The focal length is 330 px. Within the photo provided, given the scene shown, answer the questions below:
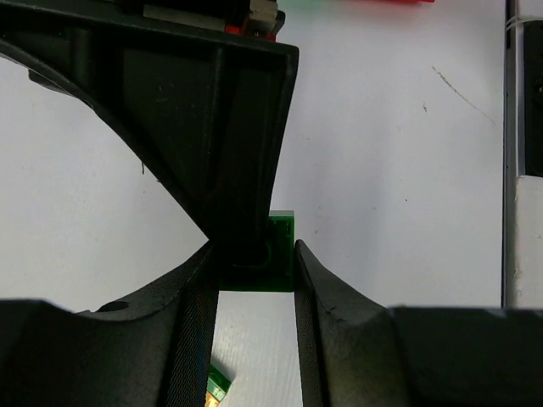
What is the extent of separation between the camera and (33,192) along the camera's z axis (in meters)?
0.368

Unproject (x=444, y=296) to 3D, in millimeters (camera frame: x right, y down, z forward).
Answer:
(177, 92, 335)

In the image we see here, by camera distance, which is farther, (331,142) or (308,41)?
(308,41)

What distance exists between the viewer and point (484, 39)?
15.93 inches

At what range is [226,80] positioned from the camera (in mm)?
109

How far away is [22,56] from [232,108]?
2.42 inches

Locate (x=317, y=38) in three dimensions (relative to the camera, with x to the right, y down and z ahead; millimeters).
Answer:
(59, -207, 408)

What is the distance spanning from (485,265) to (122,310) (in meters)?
0.375

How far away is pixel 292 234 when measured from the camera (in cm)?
14.0

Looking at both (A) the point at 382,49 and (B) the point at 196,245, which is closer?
(B) the point at 196,245

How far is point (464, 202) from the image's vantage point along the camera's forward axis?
14.09 inches

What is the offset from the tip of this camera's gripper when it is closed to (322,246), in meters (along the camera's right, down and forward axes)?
(0.061, 0.025, 0.200)

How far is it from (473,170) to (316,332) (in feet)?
1.228

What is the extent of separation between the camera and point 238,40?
0.100m

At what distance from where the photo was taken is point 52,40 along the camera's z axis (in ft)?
0.306

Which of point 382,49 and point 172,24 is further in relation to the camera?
point 382,49

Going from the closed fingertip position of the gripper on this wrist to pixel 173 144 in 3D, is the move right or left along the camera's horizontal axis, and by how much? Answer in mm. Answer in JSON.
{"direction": "left", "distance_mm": 27}

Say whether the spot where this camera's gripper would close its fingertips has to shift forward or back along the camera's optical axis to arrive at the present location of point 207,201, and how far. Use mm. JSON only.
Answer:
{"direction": "back", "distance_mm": 29}

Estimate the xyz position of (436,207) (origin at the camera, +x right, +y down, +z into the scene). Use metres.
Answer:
(0.180, 0.002, 0.357)

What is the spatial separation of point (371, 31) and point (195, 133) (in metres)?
0.384

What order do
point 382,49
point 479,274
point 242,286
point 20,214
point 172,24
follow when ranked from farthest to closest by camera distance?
point 382,49 → point 20,214 → point 479,274 → point 242,286 → point 172,24

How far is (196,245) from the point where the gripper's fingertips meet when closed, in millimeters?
216

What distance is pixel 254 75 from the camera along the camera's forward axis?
4.35 inches

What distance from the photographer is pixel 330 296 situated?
8.4 centimetres

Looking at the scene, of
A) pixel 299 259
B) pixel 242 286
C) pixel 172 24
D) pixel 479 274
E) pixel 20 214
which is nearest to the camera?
pixel 172 24

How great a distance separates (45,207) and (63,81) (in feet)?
1.087

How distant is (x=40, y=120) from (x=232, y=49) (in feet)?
1.284
